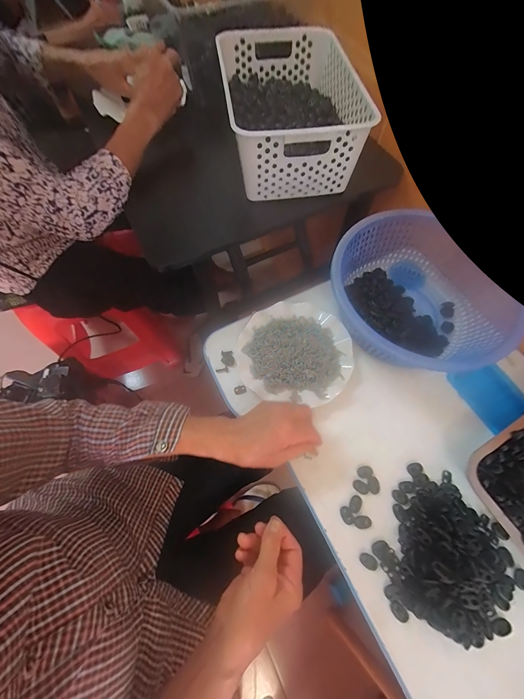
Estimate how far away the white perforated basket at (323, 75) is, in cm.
47.1
